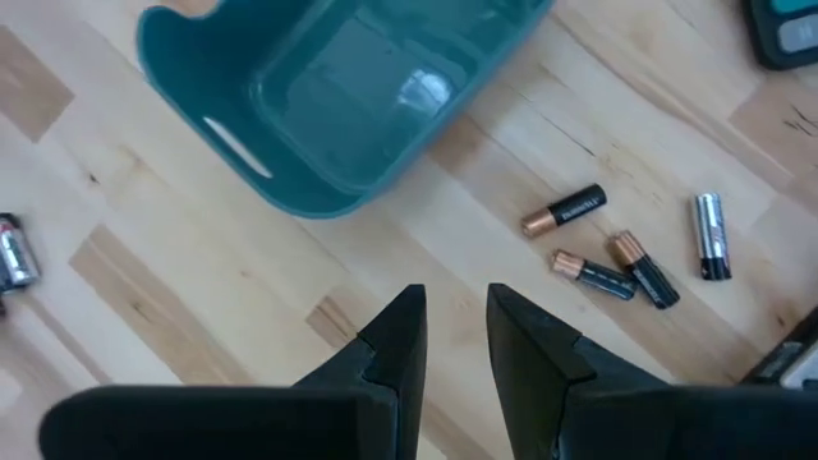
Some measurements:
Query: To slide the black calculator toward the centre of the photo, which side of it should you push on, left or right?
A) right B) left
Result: A
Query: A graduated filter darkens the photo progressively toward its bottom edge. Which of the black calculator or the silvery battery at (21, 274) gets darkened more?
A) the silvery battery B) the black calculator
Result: A
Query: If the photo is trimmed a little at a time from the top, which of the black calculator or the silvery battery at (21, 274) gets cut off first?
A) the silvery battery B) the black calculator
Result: B
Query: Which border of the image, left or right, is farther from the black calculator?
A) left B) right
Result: A
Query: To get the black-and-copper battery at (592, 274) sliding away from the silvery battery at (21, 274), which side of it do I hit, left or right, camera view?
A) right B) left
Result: B
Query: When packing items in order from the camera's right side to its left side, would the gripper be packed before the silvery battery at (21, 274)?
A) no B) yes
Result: B
